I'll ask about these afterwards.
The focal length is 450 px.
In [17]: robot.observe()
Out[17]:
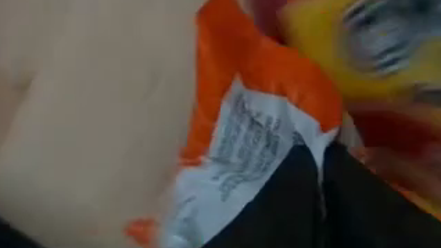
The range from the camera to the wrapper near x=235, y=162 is 0.123 m.
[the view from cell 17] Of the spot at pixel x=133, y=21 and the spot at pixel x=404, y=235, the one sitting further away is the spot at pixel x=133, y=21.
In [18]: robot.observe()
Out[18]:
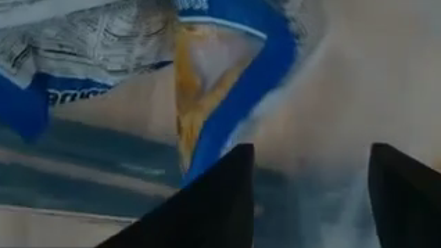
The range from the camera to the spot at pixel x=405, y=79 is 0.260 m.
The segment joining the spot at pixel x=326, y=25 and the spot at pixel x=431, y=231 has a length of 0.186 m.
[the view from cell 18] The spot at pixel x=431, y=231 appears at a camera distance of 0.071 m.
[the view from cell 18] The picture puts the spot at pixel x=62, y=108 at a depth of 0.297 m.
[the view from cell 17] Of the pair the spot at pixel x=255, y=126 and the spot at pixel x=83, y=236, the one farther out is the spot at pixel x=83, y=236.
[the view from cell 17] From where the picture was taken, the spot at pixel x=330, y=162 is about 0.092 m away.
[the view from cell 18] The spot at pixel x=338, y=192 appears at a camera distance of 0.322 m.
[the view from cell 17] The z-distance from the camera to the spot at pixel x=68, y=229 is 0.224 m.
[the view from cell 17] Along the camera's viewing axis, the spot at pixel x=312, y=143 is 0.104 m out.
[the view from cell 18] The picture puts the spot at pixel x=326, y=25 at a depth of 0.241 m.
